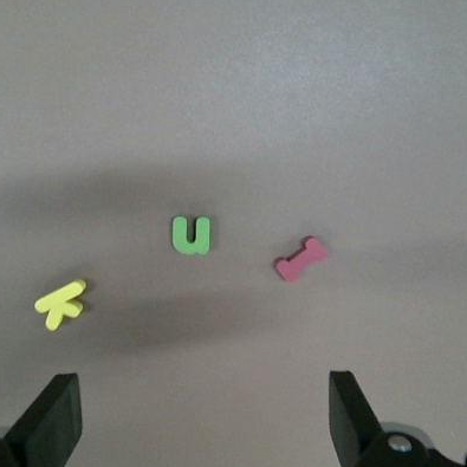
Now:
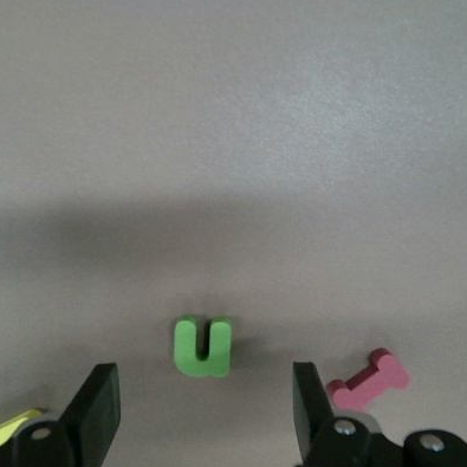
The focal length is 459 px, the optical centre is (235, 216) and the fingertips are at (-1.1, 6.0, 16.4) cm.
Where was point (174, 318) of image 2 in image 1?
[171, 216]
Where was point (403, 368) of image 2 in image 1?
[323, 247]
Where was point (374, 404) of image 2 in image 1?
[303, 272]
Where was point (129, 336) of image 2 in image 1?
[141, 229]
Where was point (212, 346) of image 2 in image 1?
[197, 233]
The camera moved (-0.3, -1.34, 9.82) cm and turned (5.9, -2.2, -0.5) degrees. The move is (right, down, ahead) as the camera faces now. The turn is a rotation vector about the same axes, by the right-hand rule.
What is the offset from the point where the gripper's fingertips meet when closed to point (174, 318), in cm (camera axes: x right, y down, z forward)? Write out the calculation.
Same point in image 1: (171, 216)
Lens distortion: small
With the camera's turn undone = (171, 216) rotated by (-5.9, 2.2, 0.5) degrees = (188, 263)
Disparity in y = 263 - 318 = -55 px
Pixels from centre = 263 - 216 = 47 px
Depth = (focal length * move down - pixels from centre * move ahead) / disparity = (459 * (-1.34) - 47 * 9.82) / (-55) = (-615.06 - 461.54) / (-55) = -1076.6 / (-55) = 19.6 cm
Right of the camera = (x - centre x) * depth / focal length = (174 - 235) * 19.6 / 459 = -2.6 cm
Down from the camera = (y - centre y) * depth / focal length = (318 - 216) * 19.6 / 459 = 4.4 cm
Offset = (right, down, depth) - fingertips = (-2.6, 4.4, 19.6) - (-1.1, 6.0, 16.4) = (-1.5, -1.6, 3.2) cm
Between the fingers? no
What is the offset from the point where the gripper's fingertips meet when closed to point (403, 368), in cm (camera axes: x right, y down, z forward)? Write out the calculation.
Same point in image 1: (323, 247)
Lens distortion: small
With the camera's turn undone = (323, 247) rotated by (-5.9, 2.2, 0.5) degrees = (342, 296)
Disparity in y = 296 - 368 = -72 px
Pixels from centre = 296 - 216 = 80 px
Depth = (focal length * move down - pixels from centre * move ahead) / disparity = (459 * (-1.34) - 80 * 9.82) / (-72) = (-615.06 - 785.6) / (-72) = -1400.66 / (-72) = 19.5 cm
Right of the camera = (x - centre x) * depth / focal length = (403 - 235) * 19.5 / 459 = 7.1 cm
Down from the camera = (y - centre y) * depth / focal length = (368 - 216) * 19.5 / 459 = 6.5 cm
Offset = (right, down, depth) - fingertips = (7.1, 6.5, 19.5) - (-1.1, 6.0, 16.4) = (8.2, 0.5, 3.1) cm
Between the fingers? no
